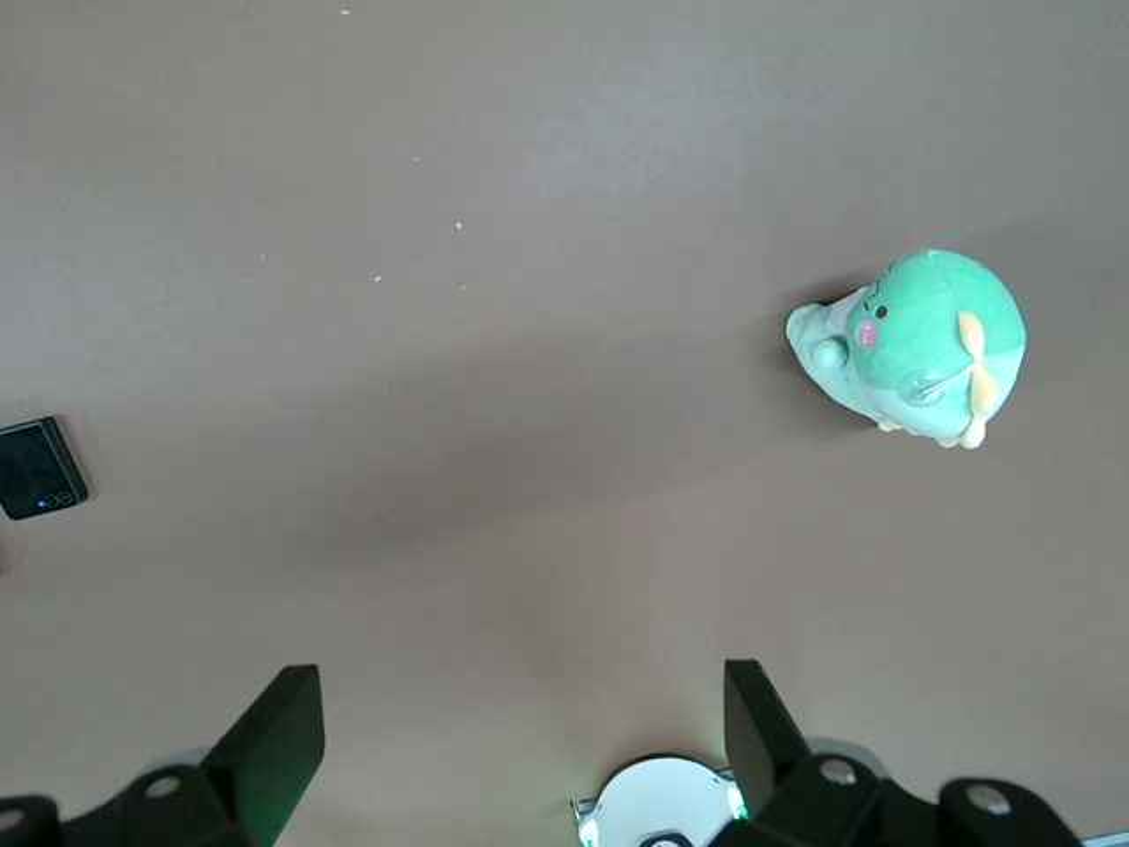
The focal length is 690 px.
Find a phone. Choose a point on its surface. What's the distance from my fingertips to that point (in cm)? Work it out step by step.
Where the fingertips would meet: pixel (523, 674), depth ≈ 16.4 cm
Phone: pixel (41, 468), depth ≈ 61.0 cm
Ahead = object depth - fingertip depth = 61.0 - 16.4 = 44.6 cm
Right of the fingertips ≈ -46.5 cm
Down from the fingertips ≈ -2.2 cm
Total distance = sqrt(ahead^2 + right^2 + down^2) = sqrt(44.6^2 + (-46.5)^2 + (-2.2)^2) = 64.5 cm
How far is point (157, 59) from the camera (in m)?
0.532
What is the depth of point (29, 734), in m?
0.709
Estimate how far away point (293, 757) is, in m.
0.134
